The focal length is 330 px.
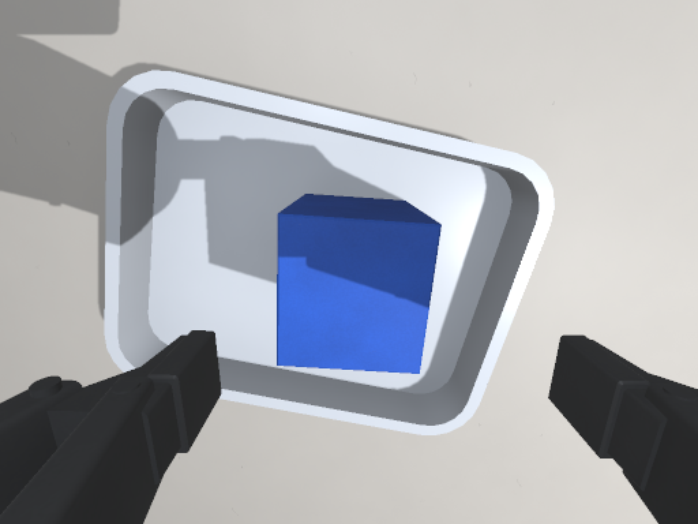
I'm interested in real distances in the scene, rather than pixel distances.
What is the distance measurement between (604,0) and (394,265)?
178 mm

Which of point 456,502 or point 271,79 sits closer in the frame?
point 271,79

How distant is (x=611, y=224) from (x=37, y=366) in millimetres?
379

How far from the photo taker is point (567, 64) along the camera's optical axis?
0.174m

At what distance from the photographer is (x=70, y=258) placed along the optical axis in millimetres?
204

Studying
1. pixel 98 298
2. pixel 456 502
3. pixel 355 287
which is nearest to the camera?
pixel 355 287

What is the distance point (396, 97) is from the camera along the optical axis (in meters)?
0.178

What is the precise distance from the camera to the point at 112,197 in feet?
0.531

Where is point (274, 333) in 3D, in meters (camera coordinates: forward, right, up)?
(0.215, -0.048, -0.046)

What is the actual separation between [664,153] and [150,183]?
0.287 metres

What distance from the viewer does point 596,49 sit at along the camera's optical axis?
6.77 inches

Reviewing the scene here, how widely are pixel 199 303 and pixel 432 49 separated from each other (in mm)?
196

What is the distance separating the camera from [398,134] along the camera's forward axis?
15.4cm

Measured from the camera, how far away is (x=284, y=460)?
248mm

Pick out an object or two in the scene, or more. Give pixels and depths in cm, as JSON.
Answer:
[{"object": "box", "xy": [353, 283], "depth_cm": 12.1}, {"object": "tray", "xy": [221, 242], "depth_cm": 19.8}]

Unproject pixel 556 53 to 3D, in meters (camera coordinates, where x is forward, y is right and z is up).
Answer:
(0.172, 0.108, 0.108)

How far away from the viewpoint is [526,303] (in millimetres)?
212

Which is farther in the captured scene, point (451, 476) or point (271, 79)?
point (451, 476)
